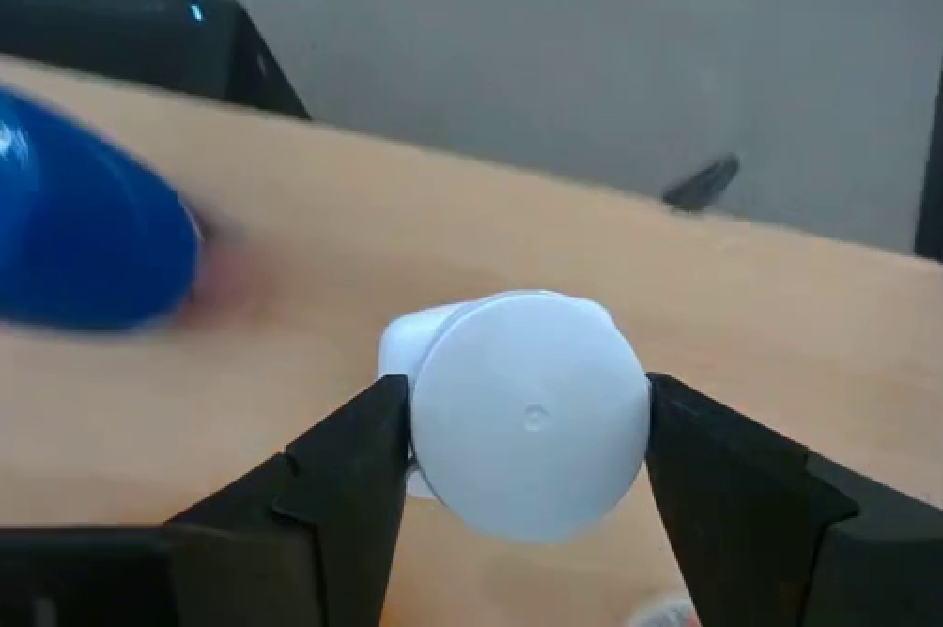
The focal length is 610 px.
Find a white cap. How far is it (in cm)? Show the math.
Location: (519, 365)
Edges: (481, 300), (578, 530)
Size in the image = √((578 - 481)² + (530 - 300)²) = 250 px
True size ≈ 4.0 cm
Distance from the camera = focal length · true size / size in the image = 610 · 4.0 / 250 = 9.8 cm
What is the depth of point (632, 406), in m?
0.099
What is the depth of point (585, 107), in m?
1.226
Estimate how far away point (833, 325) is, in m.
0.196
